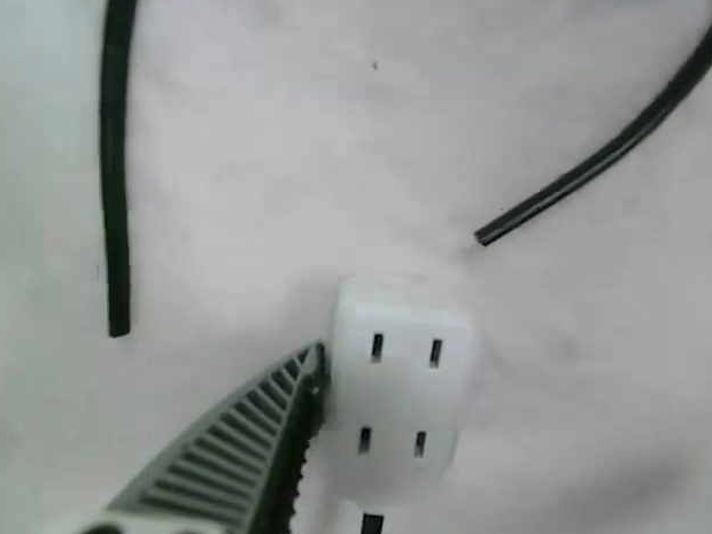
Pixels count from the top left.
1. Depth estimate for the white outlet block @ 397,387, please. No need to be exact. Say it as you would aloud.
eleven centimetres
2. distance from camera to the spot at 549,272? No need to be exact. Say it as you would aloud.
eleven centimetres
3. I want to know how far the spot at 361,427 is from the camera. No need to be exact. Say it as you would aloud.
twelve centimetres
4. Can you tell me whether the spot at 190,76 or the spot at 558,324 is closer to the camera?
the spot at 190,76
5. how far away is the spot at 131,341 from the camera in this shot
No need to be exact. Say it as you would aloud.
twelve centimetres
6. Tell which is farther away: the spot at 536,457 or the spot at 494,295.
the spot at 536,457
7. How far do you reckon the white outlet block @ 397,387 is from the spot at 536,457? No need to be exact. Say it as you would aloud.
five centimetres
